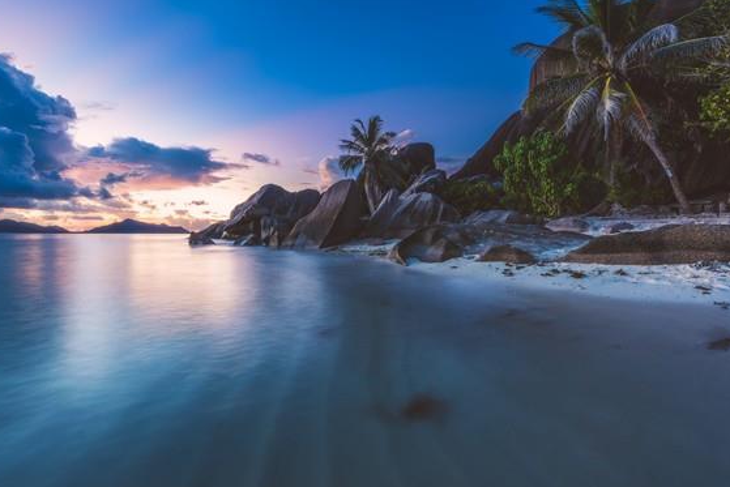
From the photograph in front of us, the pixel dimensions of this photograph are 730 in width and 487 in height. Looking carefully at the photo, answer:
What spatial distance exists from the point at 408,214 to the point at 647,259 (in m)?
12.8

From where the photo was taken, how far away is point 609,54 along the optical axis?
1468 centimetres

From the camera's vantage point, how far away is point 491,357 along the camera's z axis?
2.89 m

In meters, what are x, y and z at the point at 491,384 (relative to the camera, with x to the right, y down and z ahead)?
(0.83, 0.92, 2.38)

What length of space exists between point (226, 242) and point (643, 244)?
31.0 metres

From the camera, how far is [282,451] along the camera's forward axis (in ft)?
5.53

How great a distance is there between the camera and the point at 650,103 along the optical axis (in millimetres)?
16942

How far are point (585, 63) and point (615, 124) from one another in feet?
10.8

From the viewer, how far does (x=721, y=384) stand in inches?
88.9

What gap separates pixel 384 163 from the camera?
30.0m

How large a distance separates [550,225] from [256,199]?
21.3 metres

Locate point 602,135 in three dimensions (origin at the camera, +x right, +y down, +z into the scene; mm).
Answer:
(14582, -6689, 21760)

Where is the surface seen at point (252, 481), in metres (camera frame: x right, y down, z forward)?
(-0.46, 0.97, 1.47)

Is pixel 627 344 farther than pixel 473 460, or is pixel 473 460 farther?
pixel 627 344

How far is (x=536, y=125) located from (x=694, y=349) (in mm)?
32815

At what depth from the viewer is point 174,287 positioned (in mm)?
7338

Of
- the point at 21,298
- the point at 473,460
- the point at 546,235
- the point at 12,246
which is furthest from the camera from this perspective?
the point at 12,246

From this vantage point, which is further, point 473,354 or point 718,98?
point 718,98

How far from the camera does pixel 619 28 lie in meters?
15.0

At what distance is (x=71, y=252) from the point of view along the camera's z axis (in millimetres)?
21760

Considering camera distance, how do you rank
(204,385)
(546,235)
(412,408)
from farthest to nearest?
(546,235) > (204,385) > (412,408)

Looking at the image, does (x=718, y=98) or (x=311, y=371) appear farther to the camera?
(x=718, y=98)

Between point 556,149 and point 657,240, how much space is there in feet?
48.5
